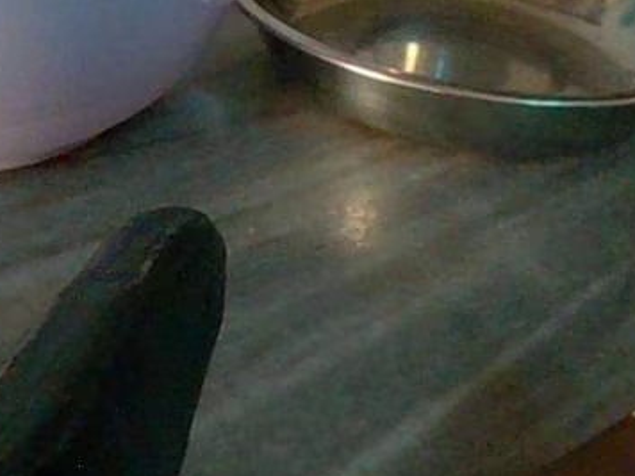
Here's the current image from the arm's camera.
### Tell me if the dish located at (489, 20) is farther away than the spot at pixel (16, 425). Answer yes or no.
Yes.

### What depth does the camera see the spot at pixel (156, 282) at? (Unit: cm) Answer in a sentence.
The spot at pixel (156, 282) has a depth from the camera of 8.0 centimetres.

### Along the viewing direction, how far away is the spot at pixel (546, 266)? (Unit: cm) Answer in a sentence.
The distance from the camera to the spot at pixel (546, 266) is 18.7 centimetres.

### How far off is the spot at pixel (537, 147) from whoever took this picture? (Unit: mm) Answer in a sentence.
The estimated depth of the spot at pixel (537, 147) from the camera is 215 millimetres.

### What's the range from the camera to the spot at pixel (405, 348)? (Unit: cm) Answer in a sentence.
The distance from the camera to the spot at pixel (405, 348) is 16.5 centimetres.

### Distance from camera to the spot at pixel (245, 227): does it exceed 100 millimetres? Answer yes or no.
Yes.

